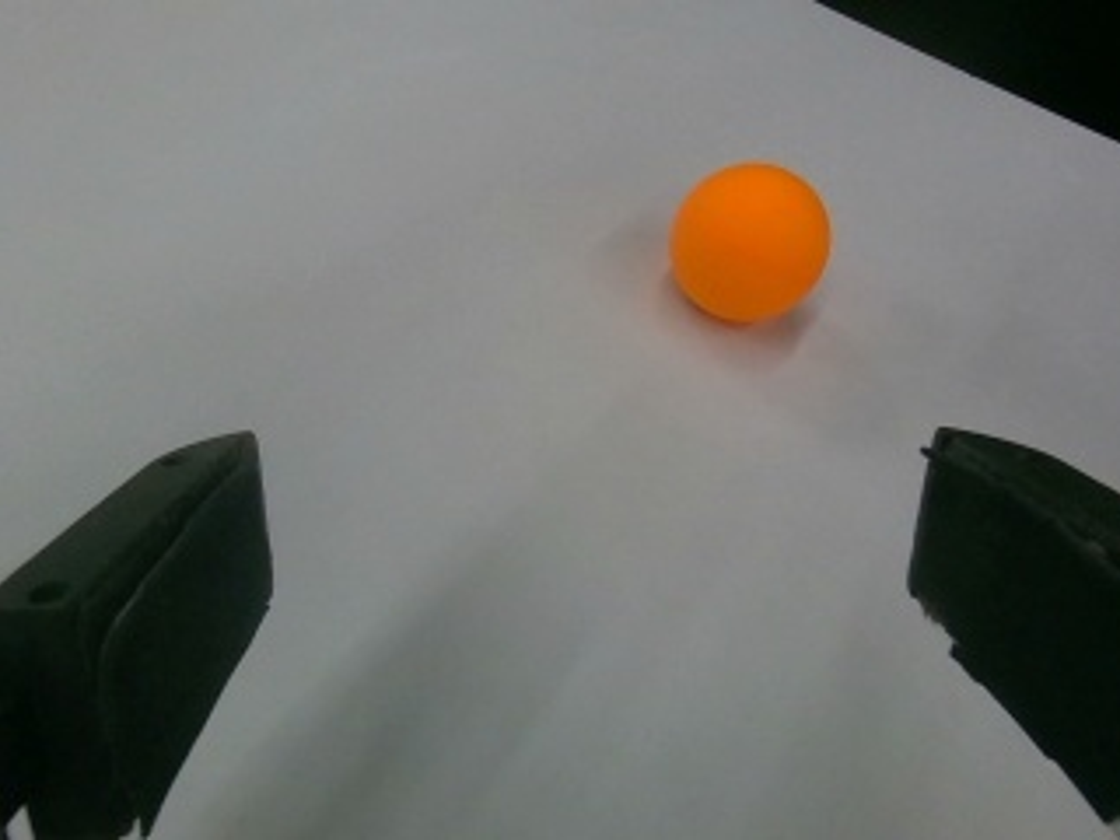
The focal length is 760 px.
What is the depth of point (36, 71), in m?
0.23
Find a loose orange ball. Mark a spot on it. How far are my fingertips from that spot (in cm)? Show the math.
Where the fingertips would meet: at (579, 470), depth ≈ 11.4 cm
Loose orange ball: at (750, 243), depth ≈ 18.1 cm
Forward = object depth − fingertip depth = 18.1 − 11.4 = 6.7 cm
Right of the fingertips ≈ 4.7 cm
Down from the fingertips ≈ -5.0 cm
Distance = √(forward² + right² + down²) = √(6.7² + 4.7² + (-5.0)²) = 9.6 cm
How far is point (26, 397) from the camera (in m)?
0.16
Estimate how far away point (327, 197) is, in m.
0.21
